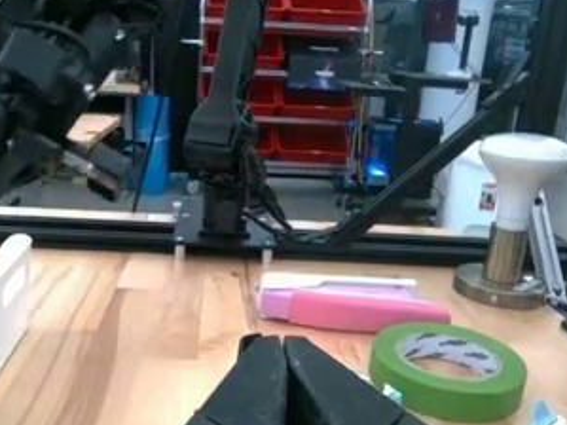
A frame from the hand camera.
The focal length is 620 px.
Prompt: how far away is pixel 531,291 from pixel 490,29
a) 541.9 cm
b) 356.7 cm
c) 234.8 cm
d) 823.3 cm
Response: b

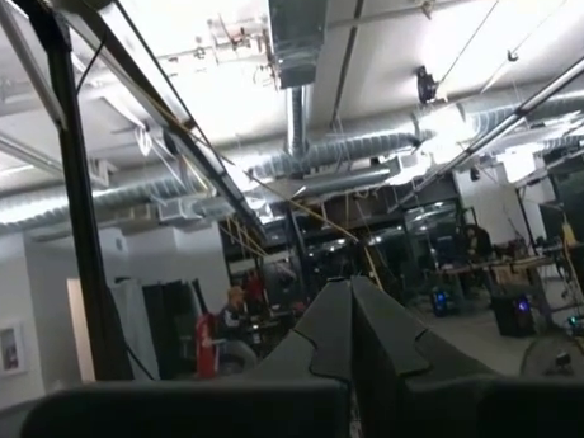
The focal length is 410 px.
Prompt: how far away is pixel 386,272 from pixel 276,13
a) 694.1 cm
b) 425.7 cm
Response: b

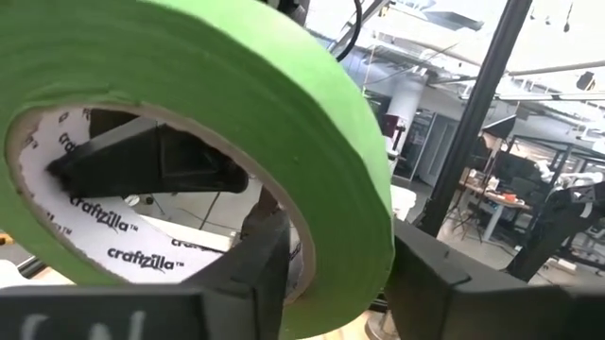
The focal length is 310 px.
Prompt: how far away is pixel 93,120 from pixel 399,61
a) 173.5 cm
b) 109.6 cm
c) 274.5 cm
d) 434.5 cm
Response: d

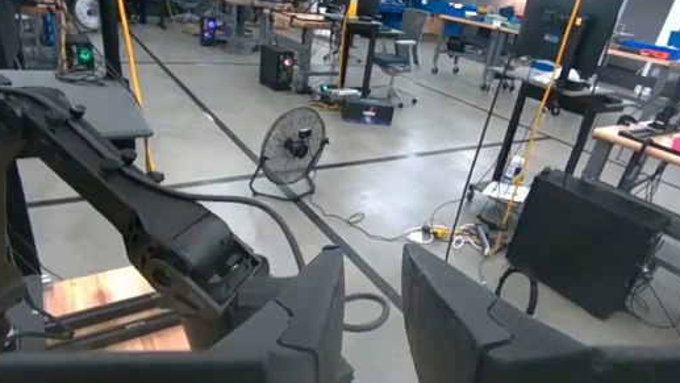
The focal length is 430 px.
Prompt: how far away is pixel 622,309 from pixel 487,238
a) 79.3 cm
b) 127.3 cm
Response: a

